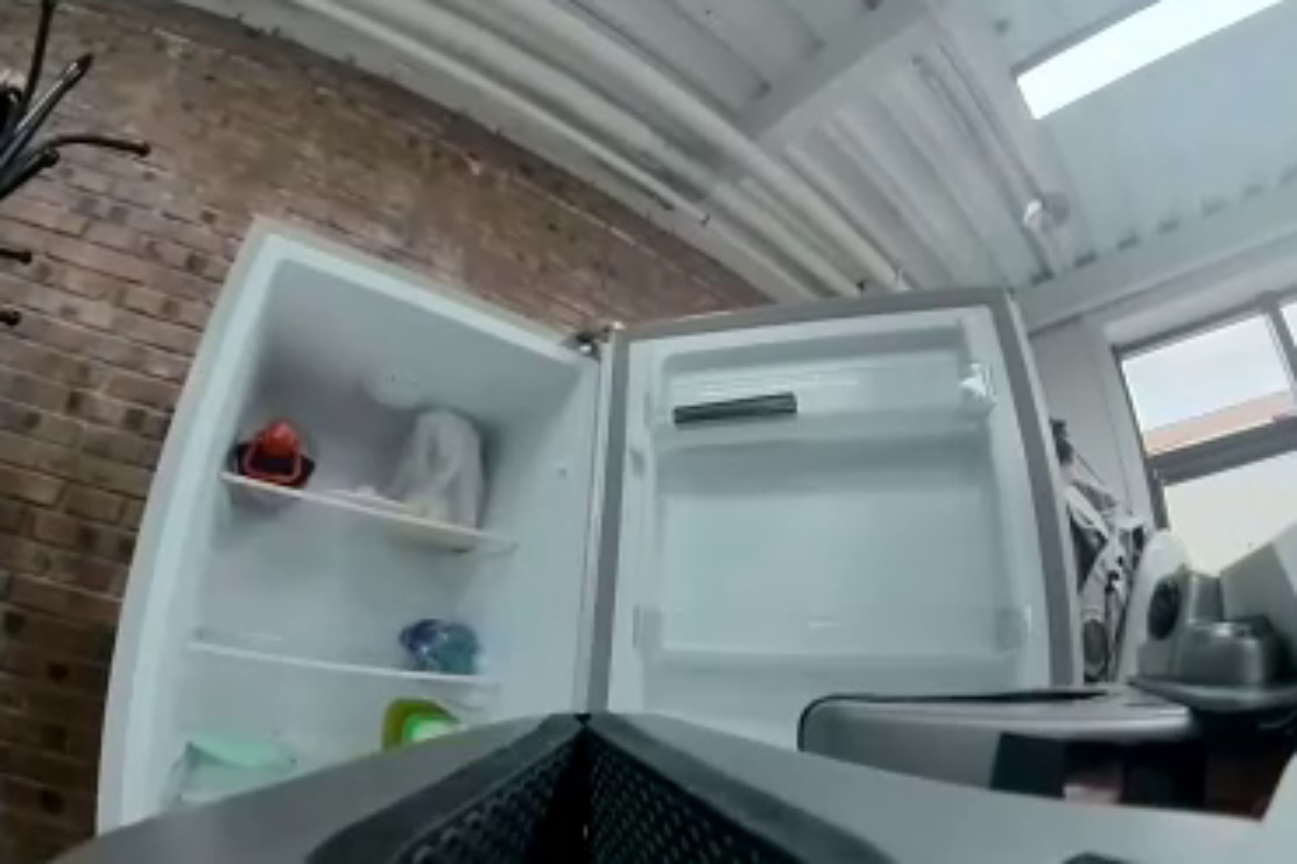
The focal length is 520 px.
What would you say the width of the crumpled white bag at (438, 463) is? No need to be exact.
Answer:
14 centimeters
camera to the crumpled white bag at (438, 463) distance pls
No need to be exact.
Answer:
83 centimeters
